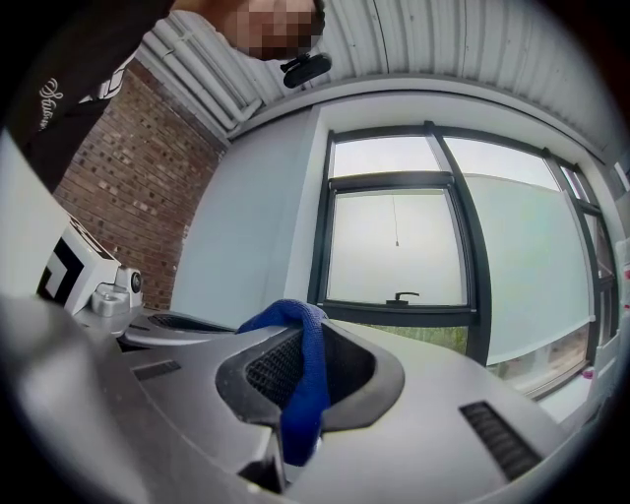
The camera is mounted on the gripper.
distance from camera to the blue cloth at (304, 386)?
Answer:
The depth is 0.078 metres.
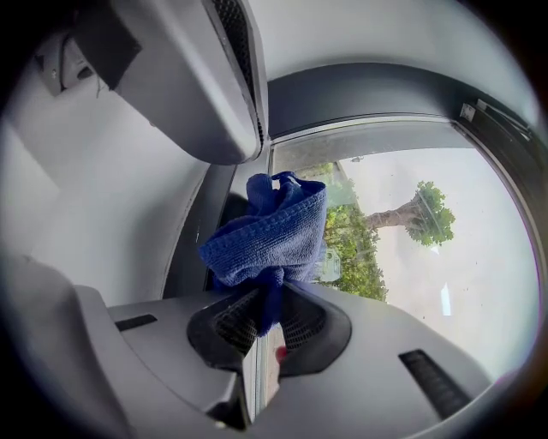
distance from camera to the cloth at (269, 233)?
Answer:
The depth is 0.074 metres.
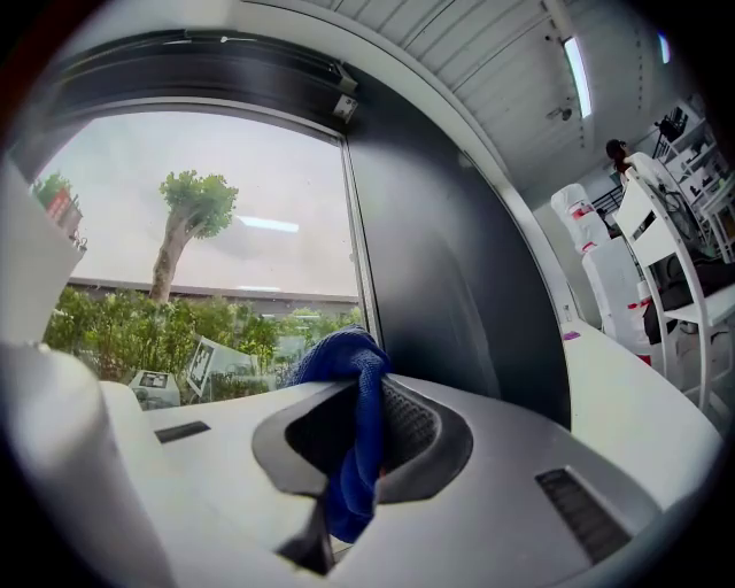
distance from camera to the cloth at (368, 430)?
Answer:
The depth is 0.088 metres.
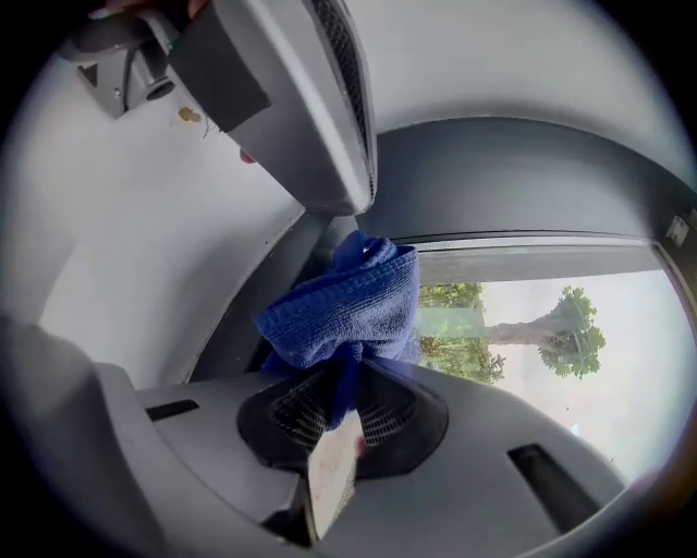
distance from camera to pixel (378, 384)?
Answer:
The depth is 0.078 metres.
